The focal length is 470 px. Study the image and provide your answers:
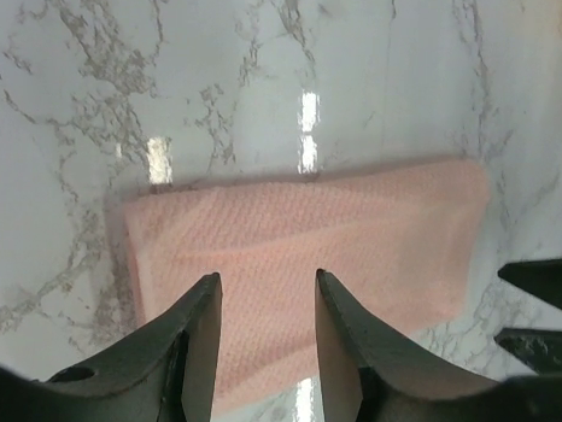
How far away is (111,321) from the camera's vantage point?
0.248 meters

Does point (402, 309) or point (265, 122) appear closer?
point (265, 122)

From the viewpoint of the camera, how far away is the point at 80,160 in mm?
220

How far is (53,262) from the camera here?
22.5 cm

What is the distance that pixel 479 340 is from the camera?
43.9 cm

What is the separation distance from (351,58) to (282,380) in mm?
201

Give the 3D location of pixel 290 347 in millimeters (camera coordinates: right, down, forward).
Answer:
(6, 86, 294)

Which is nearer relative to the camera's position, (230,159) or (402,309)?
(230,159)

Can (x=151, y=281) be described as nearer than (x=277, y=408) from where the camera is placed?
Yes

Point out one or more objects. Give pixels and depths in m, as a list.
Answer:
- towel (335, 238): 0.297 m

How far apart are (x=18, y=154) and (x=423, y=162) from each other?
0.255 metres

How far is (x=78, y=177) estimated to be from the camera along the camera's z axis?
8.73 inches

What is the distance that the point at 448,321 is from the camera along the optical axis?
1.278ft

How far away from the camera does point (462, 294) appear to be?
0.393 meters

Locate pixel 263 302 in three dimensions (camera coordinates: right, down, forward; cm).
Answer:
(-1.1, 5.5, 28.4)

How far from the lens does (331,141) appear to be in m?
0.292

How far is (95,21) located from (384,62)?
171 mm

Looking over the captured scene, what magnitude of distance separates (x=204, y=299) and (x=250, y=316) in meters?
0.170
